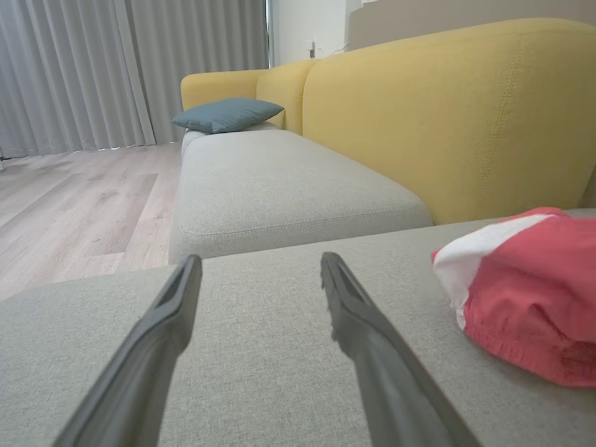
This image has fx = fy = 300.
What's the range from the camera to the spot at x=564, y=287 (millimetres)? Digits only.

191

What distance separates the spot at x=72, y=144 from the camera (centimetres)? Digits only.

308.4

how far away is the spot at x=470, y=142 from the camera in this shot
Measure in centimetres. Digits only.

63.4

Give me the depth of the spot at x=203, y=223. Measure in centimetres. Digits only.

57.9

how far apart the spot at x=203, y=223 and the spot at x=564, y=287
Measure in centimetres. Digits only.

51.9

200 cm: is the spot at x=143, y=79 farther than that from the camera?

yep

